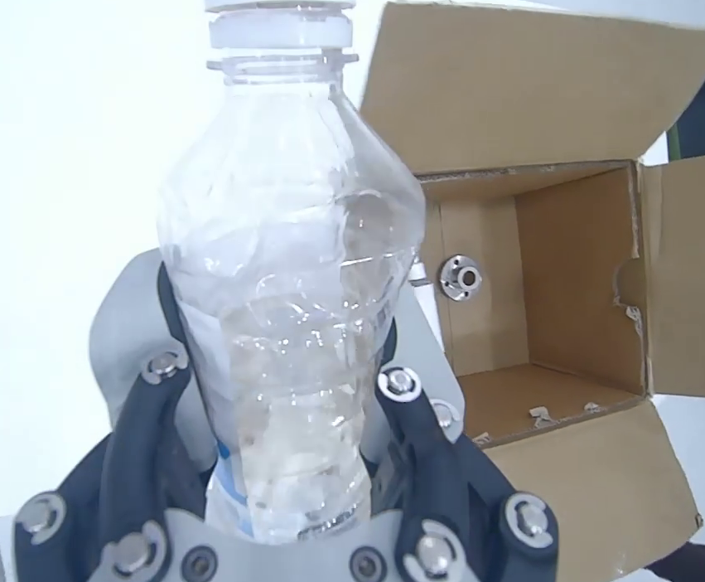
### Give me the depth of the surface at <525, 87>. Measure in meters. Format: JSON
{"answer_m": 0.284}

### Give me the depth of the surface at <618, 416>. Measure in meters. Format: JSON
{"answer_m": 0.403}

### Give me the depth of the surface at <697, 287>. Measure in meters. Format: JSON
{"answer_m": 0.391}

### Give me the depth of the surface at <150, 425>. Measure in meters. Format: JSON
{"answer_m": 0.074}

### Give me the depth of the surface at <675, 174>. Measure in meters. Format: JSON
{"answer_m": 0.396}

